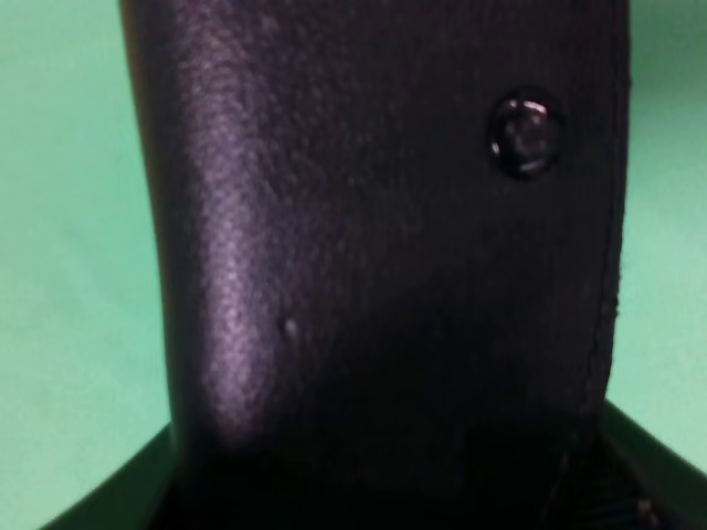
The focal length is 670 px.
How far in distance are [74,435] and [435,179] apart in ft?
0.824

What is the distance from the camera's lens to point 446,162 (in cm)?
6.5

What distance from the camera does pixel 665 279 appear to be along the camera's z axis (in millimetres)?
218

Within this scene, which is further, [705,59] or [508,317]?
[705,59]

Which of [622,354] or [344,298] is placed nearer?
[344,298]

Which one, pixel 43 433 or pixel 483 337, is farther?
pixel 43 433

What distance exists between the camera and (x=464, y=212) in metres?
0.066

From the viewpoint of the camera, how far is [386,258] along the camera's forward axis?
6.6 cm

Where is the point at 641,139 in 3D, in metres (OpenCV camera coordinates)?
(0.093, -0.039, 0.217)

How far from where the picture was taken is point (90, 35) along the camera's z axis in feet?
0.827

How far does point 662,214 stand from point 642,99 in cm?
3.7

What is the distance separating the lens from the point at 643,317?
0.222 metres

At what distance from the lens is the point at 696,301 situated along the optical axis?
8.52 inches

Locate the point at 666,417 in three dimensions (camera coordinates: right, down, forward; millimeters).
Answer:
(102, 51, 221)

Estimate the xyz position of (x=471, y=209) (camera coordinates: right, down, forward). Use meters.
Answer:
(0.012, -0.005, 0.066)

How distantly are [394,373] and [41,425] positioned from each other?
9.88 inches

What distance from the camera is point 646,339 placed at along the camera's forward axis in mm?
222

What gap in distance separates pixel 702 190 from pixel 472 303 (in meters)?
0.177

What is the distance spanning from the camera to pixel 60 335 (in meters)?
0.271

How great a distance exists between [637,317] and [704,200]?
0.042m
